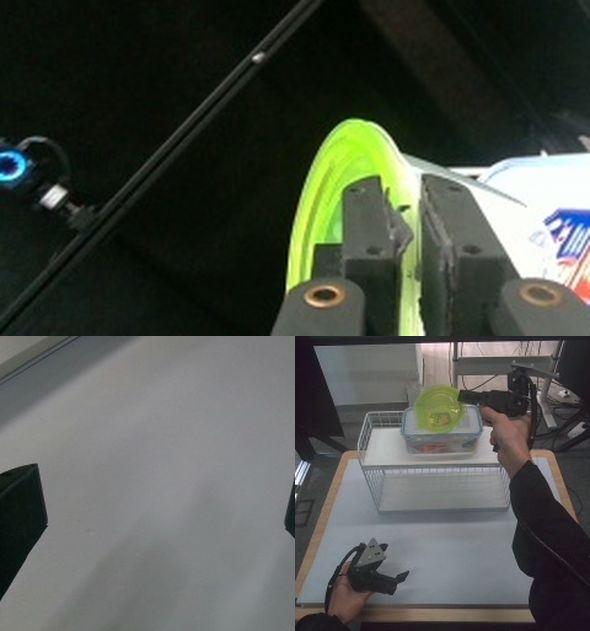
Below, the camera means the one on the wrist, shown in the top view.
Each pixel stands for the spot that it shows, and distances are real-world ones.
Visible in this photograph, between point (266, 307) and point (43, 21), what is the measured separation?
0.819 meters

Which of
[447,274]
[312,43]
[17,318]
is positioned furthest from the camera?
[312,43]

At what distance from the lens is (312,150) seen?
52.13 inches

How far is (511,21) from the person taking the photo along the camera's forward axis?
1.325m

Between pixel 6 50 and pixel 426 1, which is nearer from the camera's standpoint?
pixel 6 50

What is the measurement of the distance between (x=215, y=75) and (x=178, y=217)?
349mm

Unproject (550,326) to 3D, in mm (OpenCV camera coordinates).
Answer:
(35, 22, 62)

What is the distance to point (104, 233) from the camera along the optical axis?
1084 millimetres

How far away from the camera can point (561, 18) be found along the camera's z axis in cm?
120.8

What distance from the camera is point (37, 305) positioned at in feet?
3.489

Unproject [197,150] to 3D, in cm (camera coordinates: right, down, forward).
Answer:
(-22.7, -4.1, 121.2)

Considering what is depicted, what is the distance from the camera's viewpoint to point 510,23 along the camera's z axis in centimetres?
133.4

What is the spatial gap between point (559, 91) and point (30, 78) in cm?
138.2

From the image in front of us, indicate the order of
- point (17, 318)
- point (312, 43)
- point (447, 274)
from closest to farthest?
point (447, 274)
point (17, 318)
point (312, 43)

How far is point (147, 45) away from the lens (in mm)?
1161

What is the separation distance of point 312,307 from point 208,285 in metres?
1.210

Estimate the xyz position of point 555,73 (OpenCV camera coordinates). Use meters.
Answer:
(0.767, -0.281, 1.366)

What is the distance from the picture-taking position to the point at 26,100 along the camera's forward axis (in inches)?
42.90

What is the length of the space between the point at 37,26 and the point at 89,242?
458 millimetres

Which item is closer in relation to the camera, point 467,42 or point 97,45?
point 97,45

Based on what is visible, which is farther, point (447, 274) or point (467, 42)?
point (467, 42)

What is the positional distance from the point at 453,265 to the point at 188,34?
3.899ft

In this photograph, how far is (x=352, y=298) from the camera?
0.246ft
